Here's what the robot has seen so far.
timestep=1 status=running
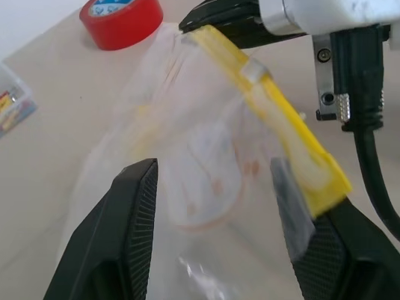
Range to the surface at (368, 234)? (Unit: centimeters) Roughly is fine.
From where the picture was taken, the surface at (368, 234) is about 7 centimeters away.
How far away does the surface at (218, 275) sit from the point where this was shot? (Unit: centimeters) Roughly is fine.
The picture puts the surface at (218, 275) at a depth of 18 centimeters.
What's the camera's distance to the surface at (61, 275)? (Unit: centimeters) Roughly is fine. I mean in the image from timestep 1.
The camera sees the surface at (61, 275) at a depth of 6 centimeters.
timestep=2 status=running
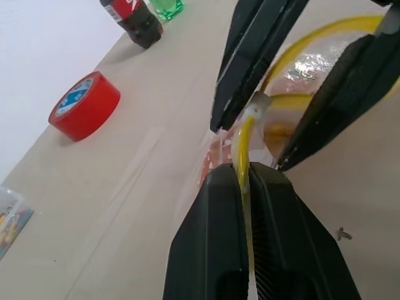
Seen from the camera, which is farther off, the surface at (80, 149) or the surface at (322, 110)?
Looking at the surface at (80, 149) and the surface at (322, 110), the one further back is the surface at (80, 149).
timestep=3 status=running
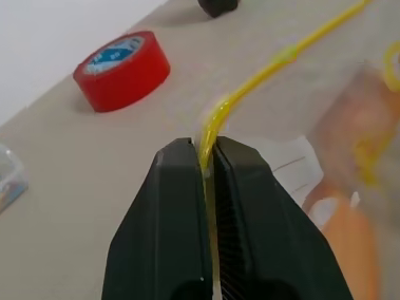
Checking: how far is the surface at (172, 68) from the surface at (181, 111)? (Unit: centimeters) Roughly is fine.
The vector from the surface at (172, 68) to the surface at (181, 111) has a length of 11 centimeters.
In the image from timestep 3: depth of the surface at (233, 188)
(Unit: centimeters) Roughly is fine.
The distance between the lens and the surface at (233, 188) is 7 centimeters.
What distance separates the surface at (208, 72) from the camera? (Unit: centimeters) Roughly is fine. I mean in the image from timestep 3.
The camera's distance to the surface at (208, 72) comes out to 45 centimeters.
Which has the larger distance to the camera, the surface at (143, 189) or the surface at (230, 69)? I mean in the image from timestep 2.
Between the surface at (143, 189) and the surface at (230, 69), the greater distance from the camera belongs to the surface at (143, 189).
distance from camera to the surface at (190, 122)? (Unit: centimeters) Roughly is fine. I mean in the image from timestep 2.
In camera coordinates, the surface at (190, 122) has a depth of 32 centimeters.
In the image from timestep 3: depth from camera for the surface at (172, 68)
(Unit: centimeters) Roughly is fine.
The surface at (172, 68) sits 49 centimeters from the camera.
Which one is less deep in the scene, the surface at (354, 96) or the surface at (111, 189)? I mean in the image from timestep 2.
Of the surface at (354, 96) and the surface at (111, 189), the lower depth value goes to the surface at (354, 96).
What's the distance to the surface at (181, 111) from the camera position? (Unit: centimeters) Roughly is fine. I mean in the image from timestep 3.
The camera is separated from the surface at (181, 111) by 40 centimeters.
